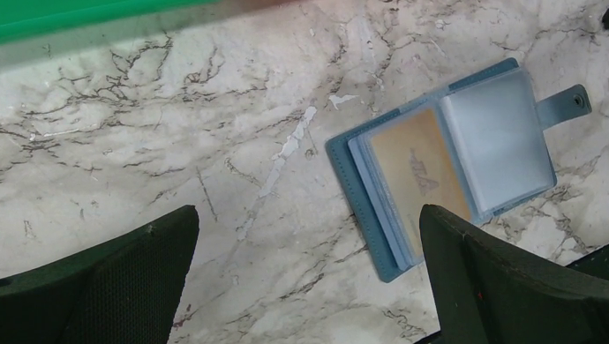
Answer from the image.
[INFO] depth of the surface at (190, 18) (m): 0.211
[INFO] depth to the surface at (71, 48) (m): 0.193
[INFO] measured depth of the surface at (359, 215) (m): 0.243
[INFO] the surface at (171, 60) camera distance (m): 0.208
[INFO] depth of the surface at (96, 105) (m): 0.197
